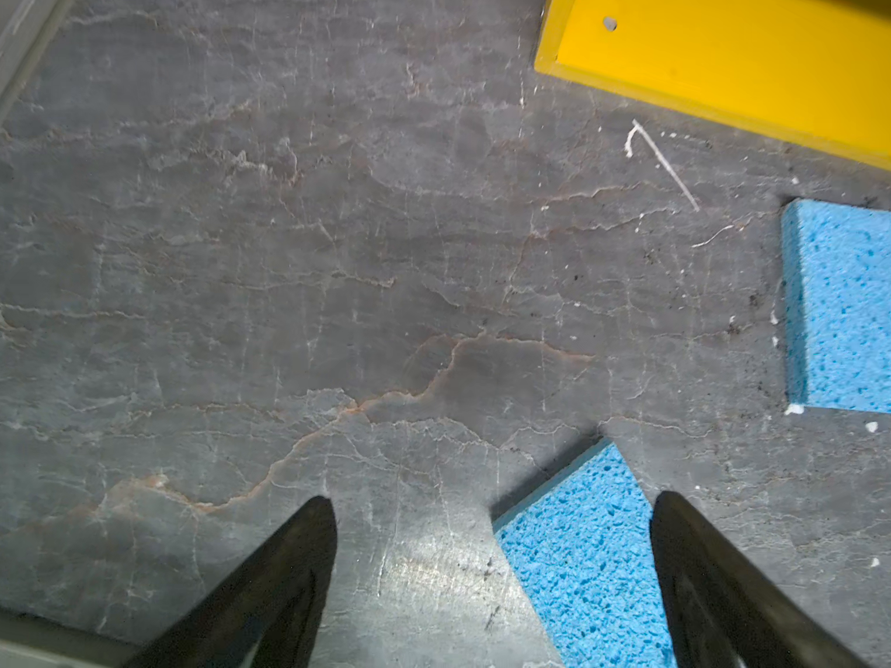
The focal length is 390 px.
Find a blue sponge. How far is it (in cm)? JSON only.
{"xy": [852, 321], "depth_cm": 23.9}
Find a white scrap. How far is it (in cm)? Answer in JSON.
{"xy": [637, 129], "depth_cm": 25.9}
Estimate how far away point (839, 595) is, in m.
0.222
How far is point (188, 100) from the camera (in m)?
0.230
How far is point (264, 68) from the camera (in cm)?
23.9
